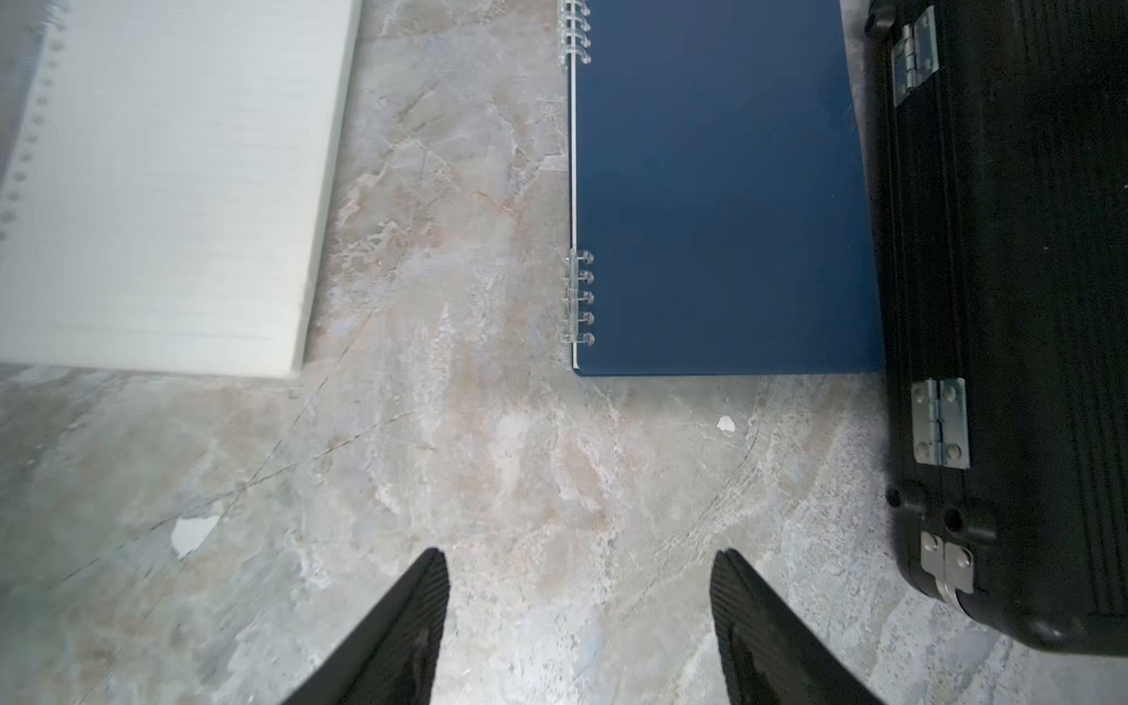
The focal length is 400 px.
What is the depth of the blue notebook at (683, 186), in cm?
21.7
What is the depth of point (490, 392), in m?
0.19
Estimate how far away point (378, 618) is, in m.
0.08
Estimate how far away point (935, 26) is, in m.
0.18
